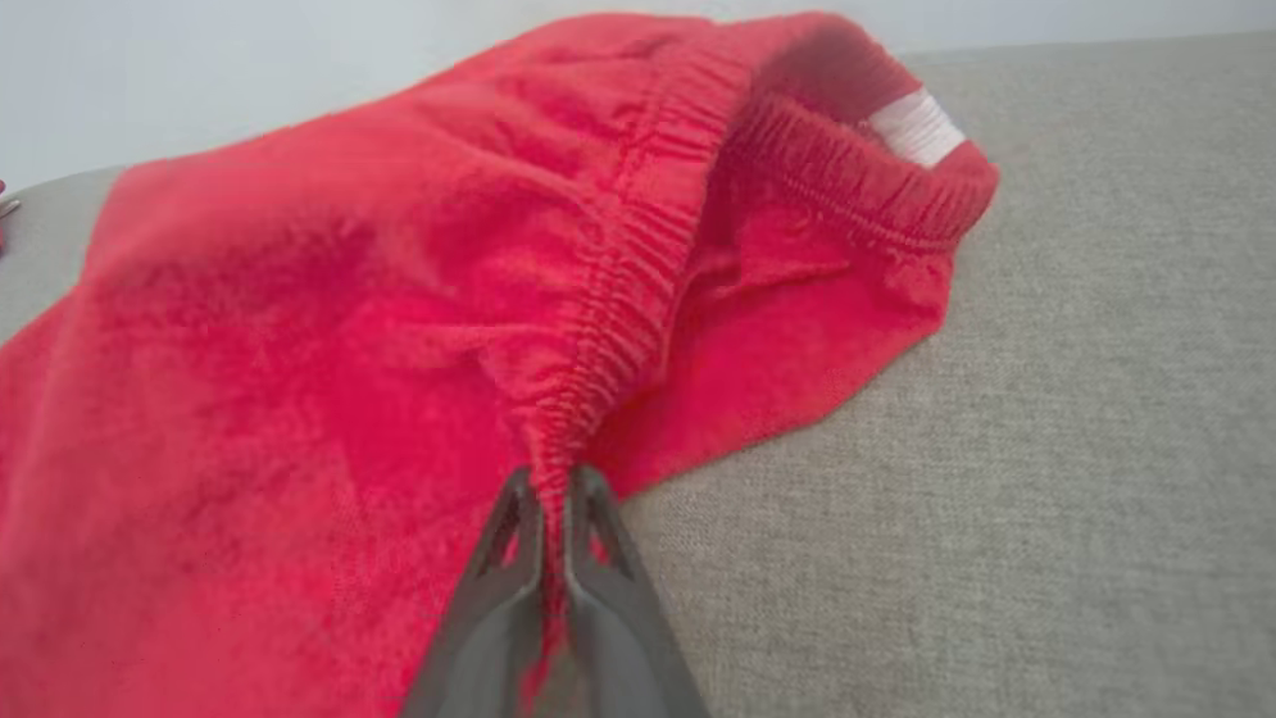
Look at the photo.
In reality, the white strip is 1.3 centimeters wide.
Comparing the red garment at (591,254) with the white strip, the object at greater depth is the white strip.
